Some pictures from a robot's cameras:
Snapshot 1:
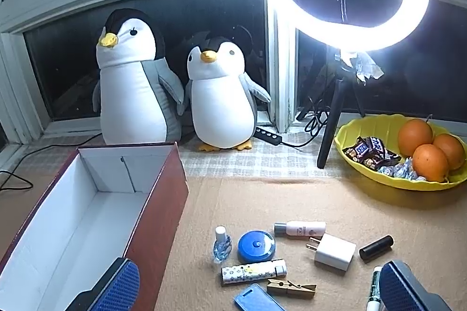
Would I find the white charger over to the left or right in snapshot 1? Right
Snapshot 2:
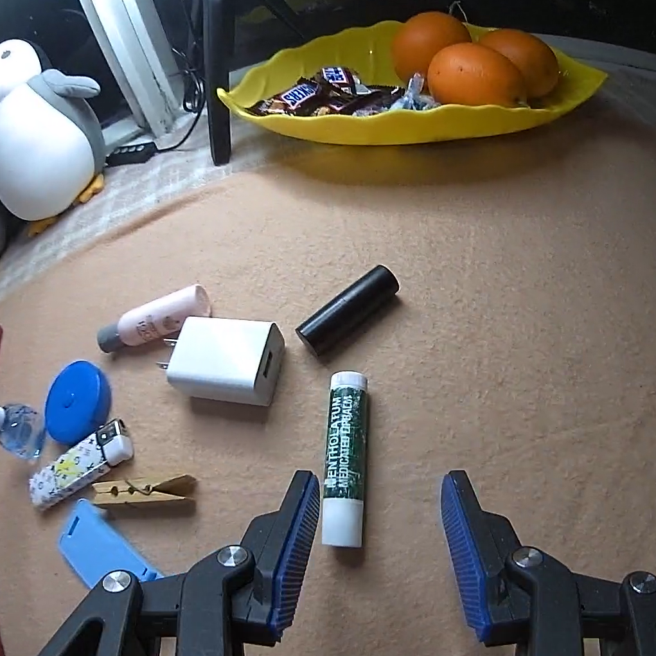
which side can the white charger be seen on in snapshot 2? Left
